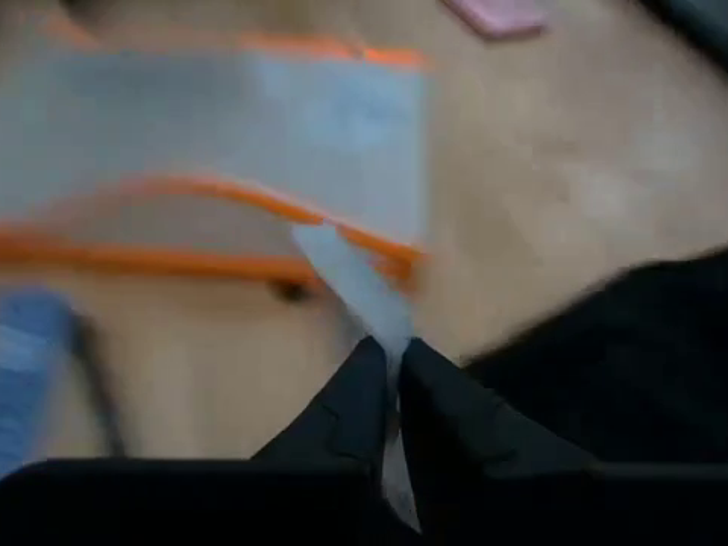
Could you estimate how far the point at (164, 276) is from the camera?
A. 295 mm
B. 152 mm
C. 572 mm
A
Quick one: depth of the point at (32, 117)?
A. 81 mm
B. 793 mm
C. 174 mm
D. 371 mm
D
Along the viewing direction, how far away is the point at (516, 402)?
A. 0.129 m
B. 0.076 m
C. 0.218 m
C
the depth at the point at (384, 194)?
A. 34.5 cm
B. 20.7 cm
A
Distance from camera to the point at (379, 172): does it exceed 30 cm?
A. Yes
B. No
A
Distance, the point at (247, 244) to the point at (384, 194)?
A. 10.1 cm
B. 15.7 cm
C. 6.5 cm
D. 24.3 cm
A
